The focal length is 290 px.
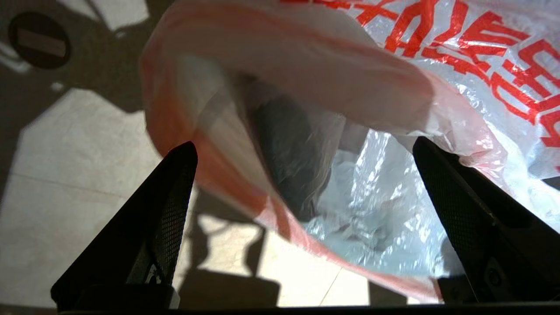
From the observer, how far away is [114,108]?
1.248ft

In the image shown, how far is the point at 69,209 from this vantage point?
41.9 cm

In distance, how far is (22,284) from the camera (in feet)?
1.486

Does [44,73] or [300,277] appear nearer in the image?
[44,73]

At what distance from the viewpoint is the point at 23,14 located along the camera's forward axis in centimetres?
33.1

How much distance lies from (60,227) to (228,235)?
252mm

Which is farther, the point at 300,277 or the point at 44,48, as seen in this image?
the point at 300,277

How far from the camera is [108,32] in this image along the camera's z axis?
35.1cm

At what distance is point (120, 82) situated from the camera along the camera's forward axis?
371 millimetres

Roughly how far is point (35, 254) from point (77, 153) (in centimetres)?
19.0

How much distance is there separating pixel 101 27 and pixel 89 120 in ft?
0.397

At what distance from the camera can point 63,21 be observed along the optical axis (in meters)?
0.340

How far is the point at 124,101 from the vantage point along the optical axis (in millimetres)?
379

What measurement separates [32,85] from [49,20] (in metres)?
0.085

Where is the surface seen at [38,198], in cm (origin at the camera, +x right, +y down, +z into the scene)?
(-34.9, 5.7, 40.8)

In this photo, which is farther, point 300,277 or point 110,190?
point 300,277

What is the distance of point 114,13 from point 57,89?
122 mm

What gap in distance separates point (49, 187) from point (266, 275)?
1.301ft

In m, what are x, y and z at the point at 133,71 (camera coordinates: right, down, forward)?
(-0.193, -0.115, 0.372)

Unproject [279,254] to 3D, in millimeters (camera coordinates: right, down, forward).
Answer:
(-2, 188, 565)

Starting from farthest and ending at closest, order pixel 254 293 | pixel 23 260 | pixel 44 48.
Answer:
1. pixel 254 293
2. pixel 23 260
3. pixel 44 48

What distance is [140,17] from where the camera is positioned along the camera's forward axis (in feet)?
1.160

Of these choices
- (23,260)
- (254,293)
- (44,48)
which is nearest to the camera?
(44,48)
